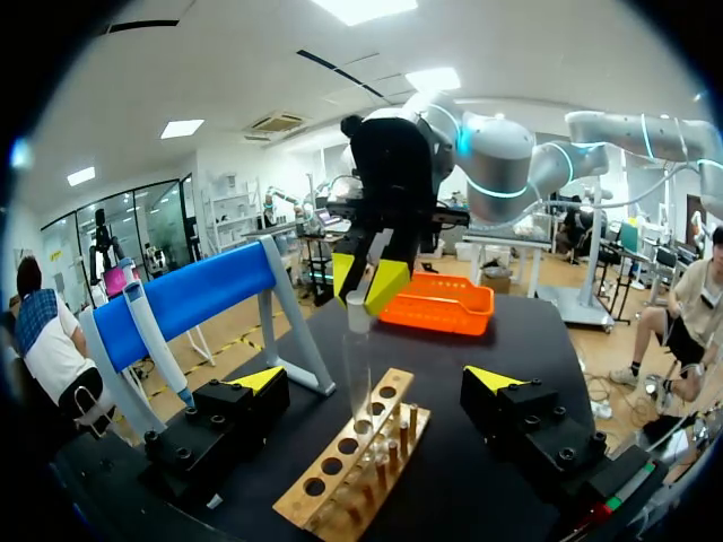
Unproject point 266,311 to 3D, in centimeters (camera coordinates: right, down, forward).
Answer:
(-18.5, 5.2, 38.9)

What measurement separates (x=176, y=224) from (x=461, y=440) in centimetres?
603.8

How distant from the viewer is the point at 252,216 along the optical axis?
4318mm

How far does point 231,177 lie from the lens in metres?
3.770

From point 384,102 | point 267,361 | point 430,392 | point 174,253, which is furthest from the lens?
point 174,253

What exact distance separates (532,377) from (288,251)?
195.72 inches

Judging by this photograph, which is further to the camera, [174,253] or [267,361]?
[174,253]

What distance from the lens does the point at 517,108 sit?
2505mm

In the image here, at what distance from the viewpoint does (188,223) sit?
411.4cm

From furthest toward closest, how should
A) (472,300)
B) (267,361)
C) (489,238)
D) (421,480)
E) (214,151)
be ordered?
(214,151) > (489,238) > (472,300) > (267,361) > (421,480)

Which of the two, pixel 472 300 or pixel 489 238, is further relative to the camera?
pixel 489 238

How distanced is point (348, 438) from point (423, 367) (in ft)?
0.820

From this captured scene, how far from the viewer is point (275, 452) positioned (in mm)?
263

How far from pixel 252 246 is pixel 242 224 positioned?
186.53 inches

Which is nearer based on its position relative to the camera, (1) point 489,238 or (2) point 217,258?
(2) point 217,258

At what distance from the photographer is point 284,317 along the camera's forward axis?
225.6 cm

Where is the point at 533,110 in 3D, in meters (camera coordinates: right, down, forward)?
(2.541, -2.701, 2.378)

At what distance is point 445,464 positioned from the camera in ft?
0.772

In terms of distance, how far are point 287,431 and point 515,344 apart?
1.572 feet

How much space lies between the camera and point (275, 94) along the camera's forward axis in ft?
7.181

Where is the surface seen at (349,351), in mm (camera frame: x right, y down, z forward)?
(-18, 56, 185)

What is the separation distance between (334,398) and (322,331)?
8.87 inches

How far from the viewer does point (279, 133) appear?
3987 millimetres
